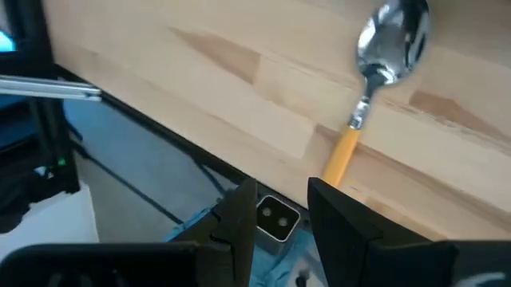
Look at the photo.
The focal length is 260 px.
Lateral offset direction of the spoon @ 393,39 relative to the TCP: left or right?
Right.

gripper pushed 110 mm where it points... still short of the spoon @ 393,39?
No.

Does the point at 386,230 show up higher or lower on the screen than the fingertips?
Lower.

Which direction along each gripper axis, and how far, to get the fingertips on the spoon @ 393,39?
Right 76 mm, up 61 mm, forward 86 mm.

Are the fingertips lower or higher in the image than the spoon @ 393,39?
Lower.

